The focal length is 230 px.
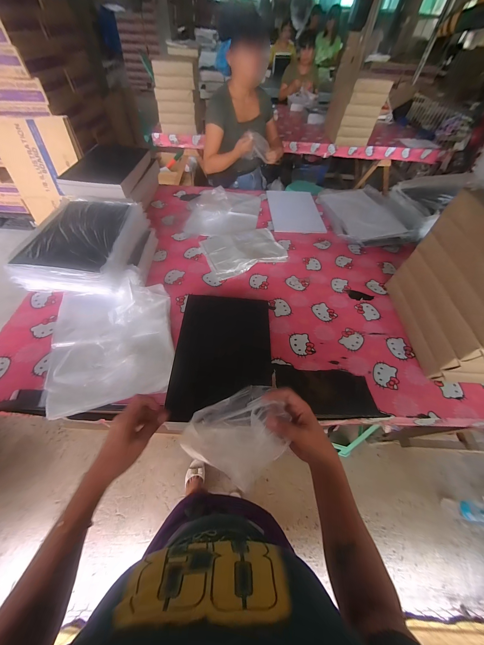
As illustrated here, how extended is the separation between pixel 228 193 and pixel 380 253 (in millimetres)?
852

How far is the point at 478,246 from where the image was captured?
56.0cm

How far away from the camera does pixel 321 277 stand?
0.953 metres

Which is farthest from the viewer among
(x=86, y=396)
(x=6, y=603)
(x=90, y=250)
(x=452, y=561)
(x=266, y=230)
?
(x=452, y=561)

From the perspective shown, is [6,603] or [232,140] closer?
[6,603]

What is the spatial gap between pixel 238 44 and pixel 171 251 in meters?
1.002

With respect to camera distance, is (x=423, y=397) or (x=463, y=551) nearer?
(x=423, y=397)

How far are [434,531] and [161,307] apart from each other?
74.32 inches

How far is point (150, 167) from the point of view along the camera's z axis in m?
1.233

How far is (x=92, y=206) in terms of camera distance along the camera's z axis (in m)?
0.898

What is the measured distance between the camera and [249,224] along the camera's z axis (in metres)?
1.135

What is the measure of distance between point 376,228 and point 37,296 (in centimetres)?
144.1

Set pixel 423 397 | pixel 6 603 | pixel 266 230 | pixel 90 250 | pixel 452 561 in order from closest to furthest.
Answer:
1. pixel 6 603
2. pixel 423 397
3. pixel 90 250
4. pixel 266 230
5. pixel 452 561

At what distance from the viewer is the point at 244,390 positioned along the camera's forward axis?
44.7 centimetres

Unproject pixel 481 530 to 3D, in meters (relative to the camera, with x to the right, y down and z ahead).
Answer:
(1.311, 1.140, 1.273)

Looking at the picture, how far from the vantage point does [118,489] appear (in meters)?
1.239

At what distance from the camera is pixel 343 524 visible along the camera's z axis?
363 millimetres

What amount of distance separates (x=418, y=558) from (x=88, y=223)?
2.204 metres

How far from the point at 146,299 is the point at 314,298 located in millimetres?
595

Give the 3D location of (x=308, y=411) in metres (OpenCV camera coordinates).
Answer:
(0.108, 0.144, 0.379)

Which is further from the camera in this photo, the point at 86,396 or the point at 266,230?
the point at 266,230

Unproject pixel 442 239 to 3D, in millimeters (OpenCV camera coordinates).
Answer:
(571, -236, 663)

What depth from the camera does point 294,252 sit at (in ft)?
3.415
